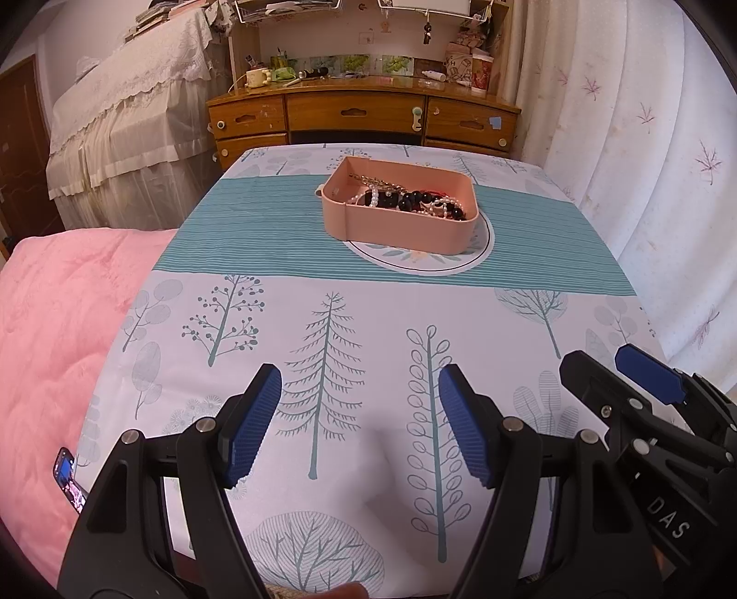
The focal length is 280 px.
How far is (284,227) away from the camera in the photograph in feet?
1.104

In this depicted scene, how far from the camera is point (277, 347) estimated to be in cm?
22.9

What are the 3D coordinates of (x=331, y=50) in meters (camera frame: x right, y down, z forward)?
(-0.153, -1.219, 1.059)

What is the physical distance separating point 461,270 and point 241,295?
23.0 cm

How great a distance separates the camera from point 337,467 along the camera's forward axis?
165 mm

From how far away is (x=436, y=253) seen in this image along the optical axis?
30.5cm

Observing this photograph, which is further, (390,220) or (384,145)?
(384,145)

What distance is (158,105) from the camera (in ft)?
2.454

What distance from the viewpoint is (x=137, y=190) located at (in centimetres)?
100.6

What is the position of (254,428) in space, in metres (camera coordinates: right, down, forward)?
(-0.036, 0.047, 0.083)

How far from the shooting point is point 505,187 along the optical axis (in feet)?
1.407

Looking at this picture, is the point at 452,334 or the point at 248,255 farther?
the point at 248,255

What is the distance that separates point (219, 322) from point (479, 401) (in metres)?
0.236

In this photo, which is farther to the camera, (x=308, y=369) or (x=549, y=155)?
(x=549, y=155)

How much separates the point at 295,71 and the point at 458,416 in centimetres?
161.8

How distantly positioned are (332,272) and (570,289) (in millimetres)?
280

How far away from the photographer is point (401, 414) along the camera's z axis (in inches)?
7.55
